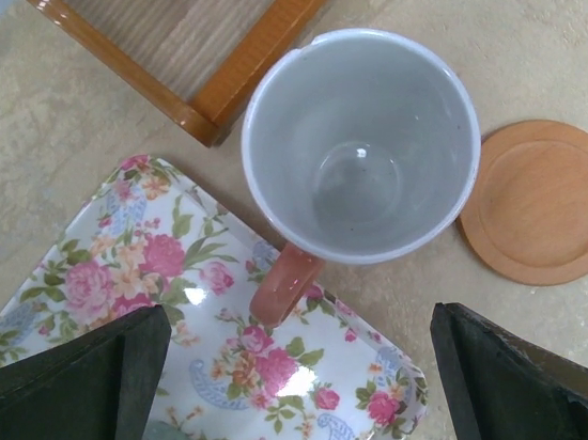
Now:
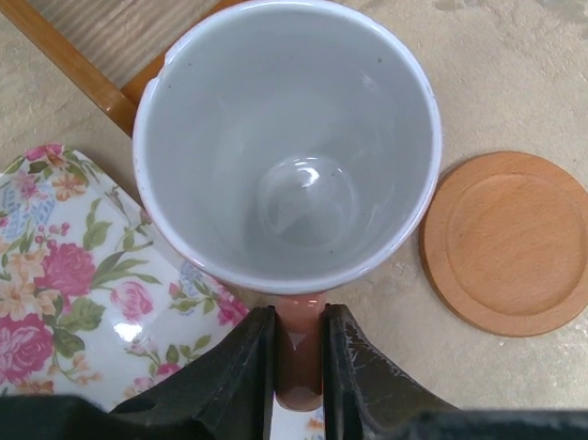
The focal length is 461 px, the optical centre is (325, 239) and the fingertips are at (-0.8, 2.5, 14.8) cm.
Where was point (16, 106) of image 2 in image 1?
[104, 123]
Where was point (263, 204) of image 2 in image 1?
[323, 187]
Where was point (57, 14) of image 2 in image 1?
[127, 41]
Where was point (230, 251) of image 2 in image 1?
[311, 231]
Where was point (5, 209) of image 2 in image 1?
[109, 211]
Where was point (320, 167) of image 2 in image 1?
[364, 151]
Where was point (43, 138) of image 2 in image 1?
[129, 148]
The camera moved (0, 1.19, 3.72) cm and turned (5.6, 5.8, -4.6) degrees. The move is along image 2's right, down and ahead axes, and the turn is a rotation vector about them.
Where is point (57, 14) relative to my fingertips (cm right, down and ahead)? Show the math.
Same point in image 1: (127, 41)
Lens distortion: small
Corrected for the turn = (127, 41) rotated by (-5.6, -5.8, 4.6) degrees = (93, 67)
Disparity in y = 67 − 14 = 53 px
Pixels from centre = 67 − 239 = -172 px
Depth = (focal length × move down − pixels from centre × move ahead) / disparity = (461 × 1.19 − (-172) × 3.72) / 53 = (548.59 − (-639.84)) / 53 = 1188.43 / 53 = 22.4 cm
Right of the camera ≈ -13.2 cm
Down from the camera ≈ -11.1 cm
From the fingertips = (right, down, depth) − fingertips = (-13.2, -11.1, 22.4) − (-0.8, 2.5, 14.8) = (-12.4, -13.6, 7.6) cm
Between the fingers? no
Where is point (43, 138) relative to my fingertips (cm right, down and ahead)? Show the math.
Same point in image 1: (129, 148)
Lens distortion: small
Corrected for the turn = (129, 148) rotated by (-5.6, -5.8, 4.6) degrees = (82, 173)
Disparity in x = 82 − 43 = 39 px
Pixels from centre = 82 − 325 = -243 px
Depth = (focal length × move right − pixels from centre × move ahead) / disparity = (461 × 0 − (-243) × 3.72) / 39 = (0 − (-903.96)) / 39 = 903.96 / 39 = 23.2 cm
Right of the camera ≈ -14.4 cm
Down from the camera ≈ -5.1 cm
From the fingertips = (right, down, depth) − fingertips = (-14.4, -5.1, 23.2) − (-0.8, 2.5, 14.8) = (-13.6, -7.6, 8.4) cm
Between the fingers? no
